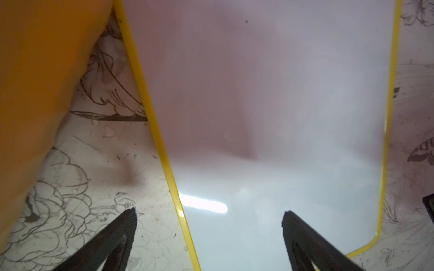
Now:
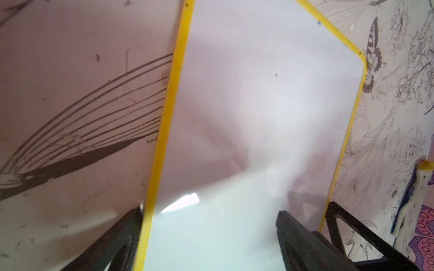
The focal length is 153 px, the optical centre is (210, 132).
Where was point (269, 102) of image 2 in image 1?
[328, 132]
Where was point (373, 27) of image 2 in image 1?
out of view
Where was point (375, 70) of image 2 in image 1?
out of view
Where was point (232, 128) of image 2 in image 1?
[290, 141]
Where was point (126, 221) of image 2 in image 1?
on the gripper
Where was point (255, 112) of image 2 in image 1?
[313, 135]
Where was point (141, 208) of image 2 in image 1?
moved
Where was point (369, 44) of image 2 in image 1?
out of view
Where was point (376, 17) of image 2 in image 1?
out of view
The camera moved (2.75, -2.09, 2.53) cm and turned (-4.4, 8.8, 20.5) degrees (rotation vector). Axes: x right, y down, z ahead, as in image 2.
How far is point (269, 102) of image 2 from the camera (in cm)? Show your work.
Match in image 1: (328, 132)
Lens distortion: small
Without the rotation = (328, 132) rotated by (4.4, -8.8, -20.5) degrees = (287, 87)
Parallax in x = 287 - 269 = 18 px
Pixels from centre = 287 - 210 = 77 px
Depth = (focal length * move right - pixels from centre * move ahead) / parallax = (153 * 2.75 - 77 * 2.53) / 18 = (420.75 - 194.81) / 18 = 225.94 / 18 = 12.6 cm
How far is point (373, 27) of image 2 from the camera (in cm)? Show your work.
Match in image 1: out of view, so can't triangulate
Estimated depth: about 16.8 cm
